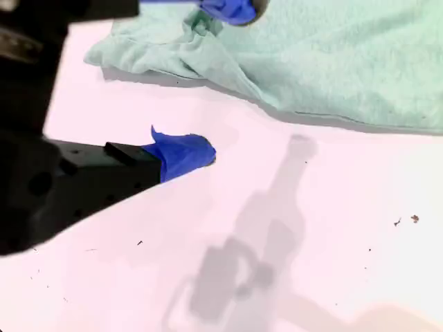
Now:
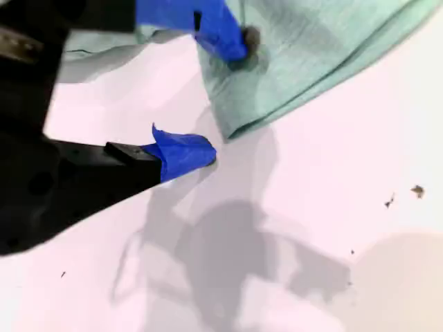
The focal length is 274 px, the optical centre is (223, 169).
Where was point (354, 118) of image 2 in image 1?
[380, 163]
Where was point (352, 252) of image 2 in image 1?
[369, 250]
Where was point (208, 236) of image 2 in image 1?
[265, 228]
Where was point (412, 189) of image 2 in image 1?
[411, 217]
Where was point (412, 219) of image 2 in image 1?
[409, 234]
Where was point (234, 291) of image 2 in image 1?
[285, 267]
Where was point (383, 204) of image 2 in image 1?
[392, 223]
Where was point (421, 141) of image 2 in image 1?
[422, 186]
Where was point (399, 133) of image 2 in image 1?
[409, 179]
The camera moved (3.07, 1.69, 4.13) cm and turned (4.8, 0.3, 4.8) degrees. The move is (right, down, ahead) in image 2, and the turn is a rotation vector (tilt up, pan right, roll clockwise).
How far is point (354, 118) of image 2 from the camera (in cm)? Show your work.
Match in image 1: (380, 163)
Lens distortion: small
Without the rotation = (380, 163) rotated by (-4.8, -0.3, -4.8) degrees = (378, 173)
Shift in y = 173 - 118 = 55 px
Pixels from centre = 173 - 169 = 4 px
Depth = (focal length × move down - pixels from centre × move ahead) / shift = (274 × 1.69 - 4 × 4.13) / 55 = (463.06 - 16.52) / 55 = 446.54 / 55 = 8.1 cm
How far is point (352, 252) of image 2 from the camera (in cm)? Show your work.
Match in image 1: (369, 250)
Lens distortion: small
Without the rotation = (369, 250) rotated by (-4.8, -0.3, -4.8) degrees = (378, 262)
Shift in x = 378 - 352 = 26 px
Pixels from centre = 378 - 223 = 155 px
Depth = (focal length × move right - pixels from centre × move ahead) / shift = (274 × 3.07 - 155 × 4.13) / 26 = (841.18 - 640.15) / 26 = 201.03 / 26 = 7.7 cm
